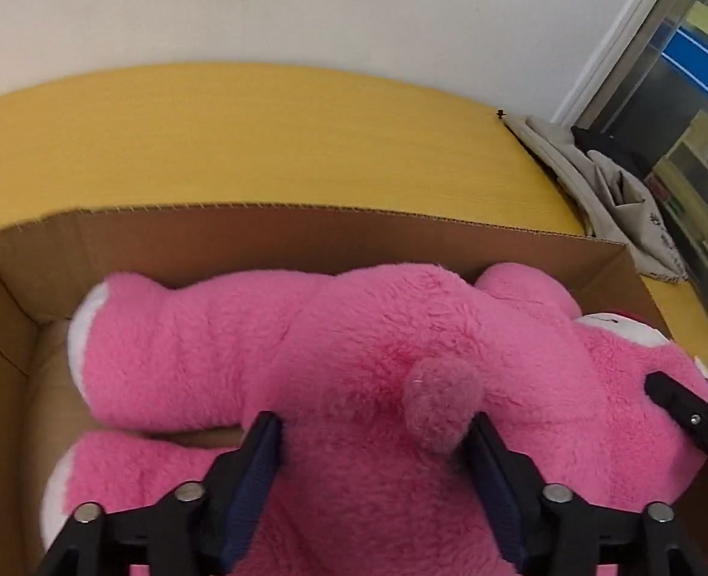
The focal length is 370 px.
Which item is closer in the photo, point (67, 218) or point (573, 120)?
point (67, 218)

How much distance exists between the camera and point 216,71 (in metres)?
0.439

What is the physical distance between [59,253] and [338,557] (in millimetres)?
185

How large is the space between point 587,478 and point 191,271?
0.669ft

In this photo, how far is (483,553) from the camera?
85 mm

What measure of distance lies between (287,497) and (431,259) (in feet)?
0.523

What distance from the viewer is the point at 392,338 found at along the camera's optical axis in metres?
0.107

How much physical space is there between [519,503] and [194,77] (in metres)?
0.547

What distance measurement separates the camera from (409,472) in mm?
92

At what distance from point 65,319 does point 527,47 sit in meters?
0.793

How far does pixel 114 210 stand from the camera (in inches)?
5.54

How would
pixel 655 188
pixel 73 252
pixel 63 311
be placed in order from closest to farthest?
1. pixel 73 252
2. pixel 63 311
3. pixel 655 188

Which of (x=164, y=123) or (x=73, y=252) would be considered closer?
(x=73, y=252)

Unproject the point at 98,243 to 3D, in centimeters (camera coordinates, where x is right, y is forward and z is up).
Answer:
(-12.5, 15.0, 2.5)

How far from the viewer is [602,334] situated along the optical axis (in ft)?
0.543

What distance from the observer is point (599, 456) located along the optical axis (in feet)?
0.372

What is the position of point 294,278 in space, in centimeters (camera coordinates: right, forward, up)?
(-2.6, 16.0, 0.4)

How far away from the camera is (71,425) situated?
0.145 metres

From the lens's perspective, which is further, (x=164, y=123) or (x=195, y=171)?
(x=164, y=123)

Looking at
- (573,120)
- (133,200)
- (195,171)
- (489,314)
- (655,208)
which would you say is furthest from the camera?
(573,120)

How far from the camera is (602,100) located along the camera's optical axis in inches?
25.59

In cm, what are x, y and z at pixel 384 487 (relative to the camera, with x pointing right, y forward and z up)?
(0.8, 9.1, -5.4)

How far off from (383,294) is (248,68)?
50.6 cm
